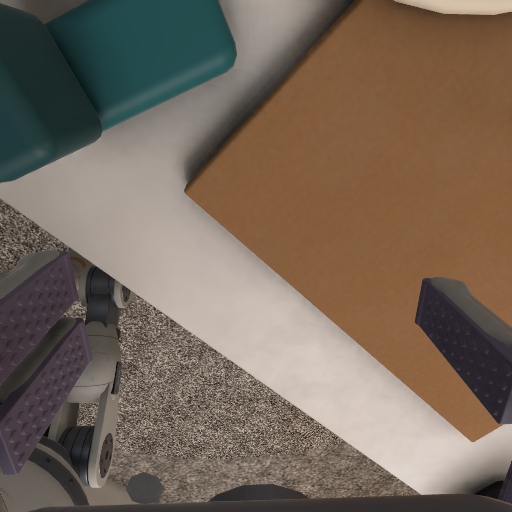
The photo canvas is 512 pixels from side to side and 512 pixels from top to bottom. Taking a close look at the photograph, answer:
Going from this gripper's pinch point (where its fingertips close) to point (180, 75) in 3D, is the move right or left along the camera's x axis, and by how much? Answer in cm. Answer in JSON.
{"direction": "left", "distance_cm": 5.5}

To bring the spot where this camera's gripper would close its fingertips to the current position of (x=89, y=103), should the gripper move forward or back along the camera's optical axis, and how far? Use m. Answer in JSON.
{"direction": "forward", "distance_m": 0.135}

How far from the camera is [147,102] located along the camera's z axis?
285 millimetres

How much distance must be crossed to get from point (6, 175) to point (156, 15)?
151 millimetres

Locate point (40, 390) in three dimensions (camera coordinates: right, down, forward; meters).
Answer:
(-0.061, 0.038, 0.104)

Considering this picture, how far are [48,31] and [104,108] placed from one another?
0.057m

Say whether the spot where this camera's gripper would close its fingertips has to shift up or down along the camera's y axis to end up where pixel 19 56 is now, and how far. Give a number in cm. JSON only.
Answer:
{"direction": "up", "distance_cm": 12.7}

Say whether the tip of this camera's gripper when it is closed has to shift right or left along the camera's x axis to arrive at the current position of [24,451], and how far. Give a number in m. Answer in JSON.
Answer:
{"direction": "left", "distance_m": 0.060}

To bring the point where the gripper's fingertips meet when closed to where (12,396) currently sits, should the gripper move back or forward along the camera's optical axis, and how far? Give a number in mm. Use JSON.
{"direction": "back", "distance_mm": 35}

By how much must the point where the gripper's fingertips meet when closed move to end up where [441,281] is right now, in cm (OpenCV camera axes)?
(6.4, -0.8, -0.9)

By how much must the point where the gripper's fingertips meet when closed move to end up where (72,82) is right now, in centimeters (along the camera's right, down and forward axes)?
(-12.5, -13.7, 12.2)

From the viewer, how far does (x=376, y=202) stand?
1.195 ft

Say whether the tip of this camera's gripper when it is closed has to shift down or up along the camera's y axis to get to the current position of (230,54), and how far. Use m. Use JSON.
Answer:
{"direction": "up", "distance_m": 0.168}

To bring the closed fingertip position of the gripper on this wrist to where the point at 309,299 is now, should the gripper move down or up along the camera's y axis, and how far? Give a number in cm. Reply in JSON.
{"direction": "down", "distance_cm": 3.2}

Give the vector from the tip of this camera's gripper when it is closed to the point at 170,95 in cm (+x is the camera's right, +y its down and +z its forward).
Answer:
(-6.5, -14.3, 15.5)

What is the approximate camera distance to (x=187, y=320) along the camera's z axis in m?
0.444

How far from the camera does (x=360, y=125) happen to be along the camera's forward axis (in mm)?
331

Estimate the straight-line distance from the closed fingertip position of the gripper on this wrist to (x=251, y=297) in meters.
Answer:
0.304

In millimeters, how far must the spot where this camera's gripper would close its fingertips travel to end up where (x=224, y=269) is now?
286
